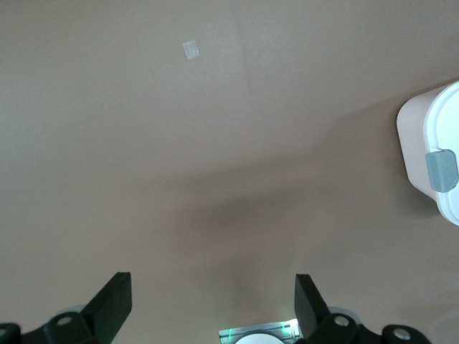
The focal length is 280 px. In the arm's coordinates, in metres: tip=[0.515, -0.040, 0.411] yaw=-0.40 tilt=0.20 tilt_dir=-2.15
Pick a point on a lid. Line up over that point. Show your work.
Lid: pixel (442, 118)
Going straight down, the gripper lands at: (233, 148)
Error right in the image: about 0.307 m
Error up in the image: about 0.066 m
Image right, in the arm's axes = (cos(yaw), sin(yaw)) = (cos(-0.40), sin(-0.40)) = (0.921, -0.389)
Image up, in the arm's axes = (-sin(yaw), cos(yaw)) = (0.389, 0.921)
Move = error right * image right + error up * image up = 0.307 * (0.921, -0.389) + 0.066 * (0.389, 0.921) = (0.308, -0.059) m
Goal = tip + move = (0.515, -0.040) + (0.308, -0.059) = (0.823, -0.099) m
Distance to move = sqrt(0.308^2 + (-0.059)^2) = 0.314 m
Lined up before moving (within 0.02 m)? 0.314 >= 0.02, so no
